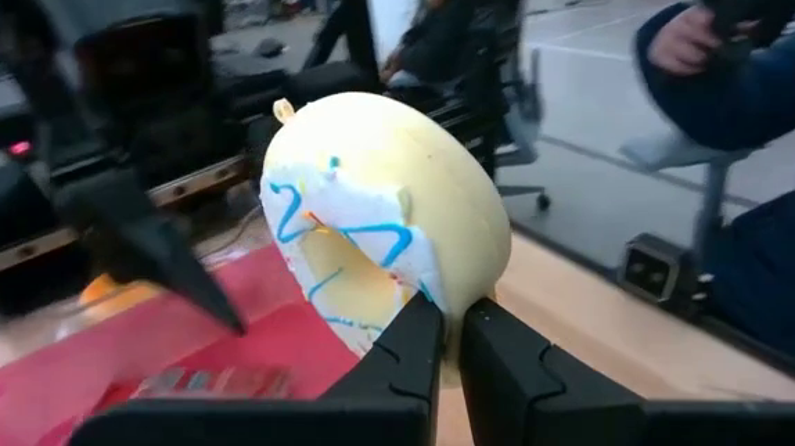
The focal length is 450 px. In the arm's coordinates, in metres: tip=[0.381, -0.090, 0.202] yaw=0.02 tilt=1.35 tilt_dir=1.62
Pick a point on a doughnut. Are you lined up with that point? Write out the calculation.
Doughnut: pixel (377, 236)
Where the gripper would land if lowered vertically: (449, 304)
Offset right in the image ≈ -0.013 m
Offset up in the image ≈ -0.006 m (measured in the arm's xy plane; from this camera angle, the point appears above the landing spot)
Image right, in the arm's axes = (cos(yaw), sin(yaw)) = (cos(0.02), sin(0.02)) = (1.000, 0.020)
Image up, in the arm's axes = (-sin(yaw), cos(yaw)) = (-0.020, 1.000)
Move = offset right · image right + offset up · image up = -0.013 · (1.000, 0.020) + (-0.006) · (-0.020, 1.000) = (-0.013, -0.006) m
Target = tip + move = (0.381, -0.090) + (-0.013, -0.006) = (0.368, -0.096) m
Length of the move = √((-0.013)² + (-0.006)²) = 0.014 m
Lined up (within 0.02 m)? 0.014 < 0.02, so yes
